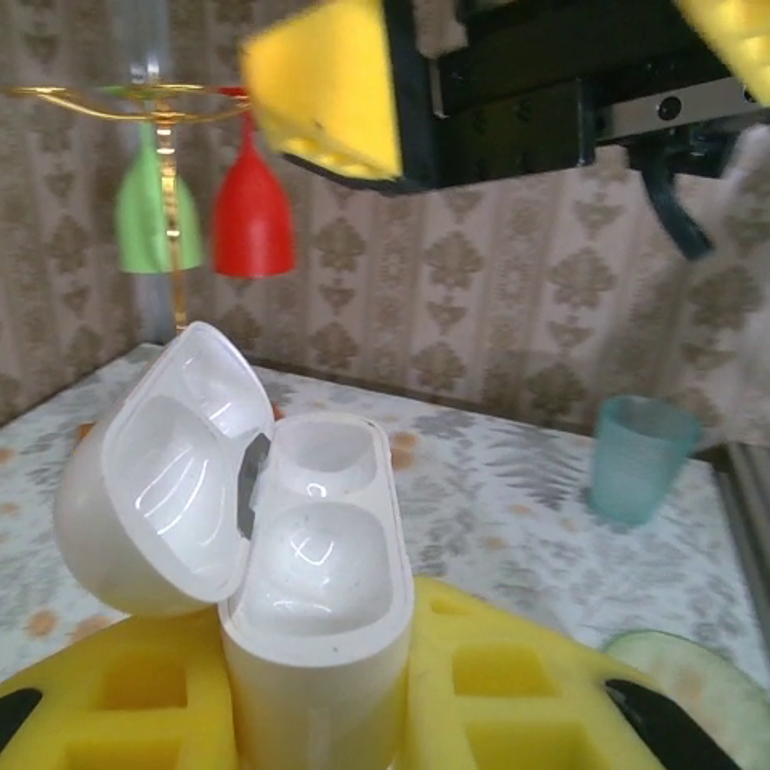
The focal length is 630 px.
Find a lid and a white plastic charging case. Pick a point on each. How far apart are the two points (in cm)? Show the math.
Lid: at (149, 538), depth ≈ 5.8 cm
White plastic charging case: at (313, 594), depth ≈ 6.7 cm
Gap in the image plane ≈ 1.7 cm
Depth gap = 6.7 − 5.8 = 0.9 cm
Straight-line distance = √(gap in the image plane² + depth gap²) = √(1.7² + 0.9²) = 1.9 cm
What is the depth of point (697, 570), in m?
0.51
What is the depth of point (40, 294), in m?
0.70
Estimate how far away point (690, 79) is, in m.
0.16
